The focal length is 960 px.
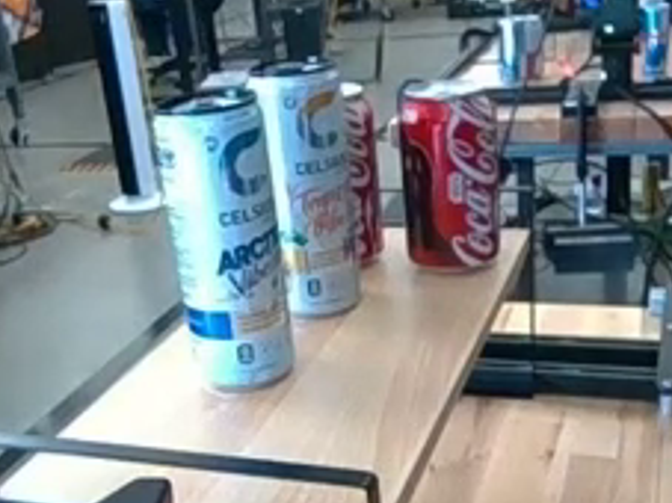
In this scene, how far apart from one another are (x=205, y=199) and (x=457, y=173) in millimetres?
207

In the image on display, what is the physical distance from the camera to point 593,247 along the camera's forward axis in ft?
8.510

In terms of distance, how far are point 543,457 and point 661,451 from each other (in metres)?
0.086

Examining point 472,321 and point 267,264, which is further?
point 472,321

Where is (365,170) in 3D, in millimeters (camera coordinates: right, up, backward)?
(20, 52, -640)

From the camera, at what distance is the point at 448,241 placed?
25.98 inches

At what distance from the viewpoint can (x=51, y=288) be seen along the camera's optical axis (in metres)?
3.763

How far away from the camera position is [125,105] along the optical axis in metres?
4.659

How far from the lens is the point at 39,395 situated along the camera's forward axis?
2884 millimetres

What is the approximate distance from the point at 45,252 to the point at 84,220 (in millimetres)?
395

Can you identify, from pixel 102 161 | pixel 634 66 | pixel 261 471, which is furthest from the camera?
pixel 102 161

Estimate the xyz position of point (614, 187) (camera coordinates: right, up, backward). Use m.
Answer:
(0.686, 0.153, -2.383)

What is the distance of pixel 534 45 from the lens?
2002mm

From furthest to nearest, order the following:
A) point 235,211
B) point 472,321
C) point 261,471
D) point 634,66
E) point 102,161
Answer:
point 102,161
point 634,66
point 472,321
point 235,211
point 261,471

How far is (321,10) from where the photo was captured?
4.582 metres

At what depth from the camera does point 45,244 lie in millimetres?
4289

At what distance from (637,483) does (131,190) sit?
439.2 centimetres

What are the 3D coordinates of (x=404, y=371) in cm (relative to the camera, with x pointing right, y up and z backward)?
(3.9, -6.8, -53.9)

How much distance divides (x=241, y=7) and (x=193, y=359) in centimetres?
484.9

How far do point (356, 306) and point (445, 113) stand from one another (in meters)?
0.136

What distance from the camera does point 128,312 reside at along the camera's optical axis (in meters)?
3.458
